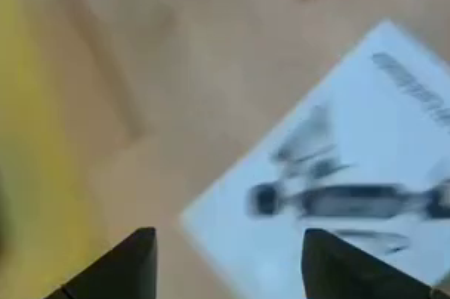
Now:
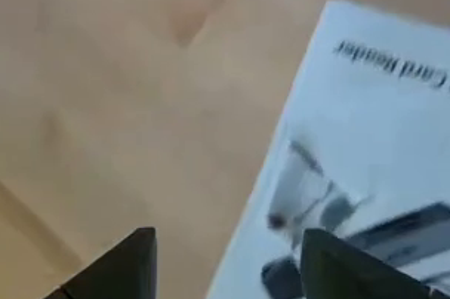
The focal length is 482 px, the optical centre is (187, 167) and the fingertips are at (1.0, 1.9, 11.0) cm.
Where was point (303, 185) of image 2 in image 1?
[311, 139]
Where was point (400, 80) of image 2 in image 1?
[402, 95]
